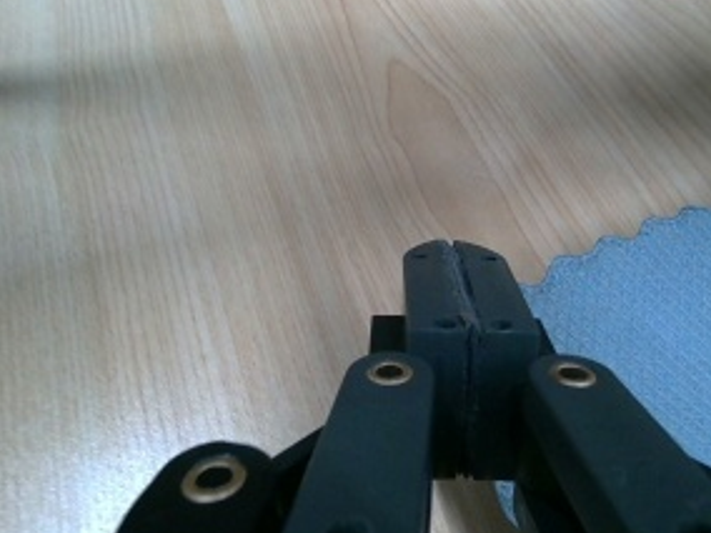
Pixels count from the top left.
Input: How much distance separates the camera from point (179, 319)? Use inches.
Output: About 5.3 inches.
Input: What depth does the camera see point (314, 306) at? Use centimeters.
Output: About 13.6 centimeters.
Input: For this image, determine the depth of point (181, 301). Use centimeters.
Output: About 13.6 centimeters.
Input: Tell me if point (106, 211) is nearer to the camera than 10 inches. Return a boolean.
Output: True
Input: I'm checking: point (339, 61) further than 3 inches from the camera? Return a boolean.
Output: True
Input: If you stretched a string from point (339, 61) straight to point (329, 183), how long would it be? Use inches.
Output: About 2.0 inches.
